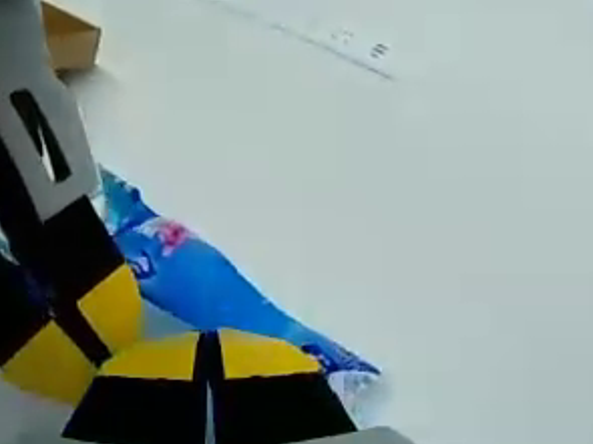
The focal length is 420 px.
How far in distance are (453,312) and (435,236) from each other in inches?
2.27

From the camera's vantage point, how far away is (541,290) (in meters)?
0.275

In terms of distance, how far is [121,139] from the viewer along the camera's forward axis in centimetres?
32.0

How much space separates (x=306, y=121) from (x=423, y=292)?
16.7 centimetres

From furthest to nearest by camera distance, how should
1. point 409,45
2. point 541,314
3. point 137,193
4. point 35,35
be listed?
point 409,45 > point 541,314 > point 137,193 > point 35,35

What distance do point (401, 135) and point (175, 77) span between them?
0.689 feet

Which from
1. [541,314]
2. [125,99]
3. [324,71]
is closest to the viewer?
[541,314]

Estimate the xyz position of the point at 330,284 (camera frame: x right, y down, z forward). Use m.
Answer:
(0.022, 0.040, 0.270)

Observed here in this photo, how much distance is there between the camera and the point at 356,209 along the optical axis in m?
0.302

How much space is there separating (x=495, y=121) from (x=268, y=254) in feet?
0.817

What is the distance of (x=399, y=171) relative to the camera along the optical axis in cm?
32.3

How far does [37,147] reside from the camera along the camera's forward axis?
9.3 centimetres

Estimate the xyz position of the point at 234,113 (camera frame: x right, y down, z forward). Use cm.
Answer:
(-5.1, -9.1, 34.3)

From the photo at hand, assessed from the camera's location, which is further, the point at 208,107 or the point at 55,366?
the point at 208,107

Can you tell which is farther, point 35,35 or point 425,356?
point 425,356

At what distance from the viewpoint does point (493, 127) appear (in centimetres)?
35.7

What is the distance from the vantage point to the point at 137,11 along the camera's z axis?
0.428 metres

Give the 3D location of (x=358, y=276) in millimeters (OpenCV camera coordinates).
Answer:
(41, 36, 274)

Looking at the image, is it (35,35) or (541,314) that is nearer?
(35,35)

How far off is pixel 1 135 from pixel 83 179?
0.085 ft

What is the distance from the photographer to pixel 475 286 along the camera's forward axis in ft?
0.902

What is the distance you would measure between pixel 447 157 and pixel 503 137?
0.072m

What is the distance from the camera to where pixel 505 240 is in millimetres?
295
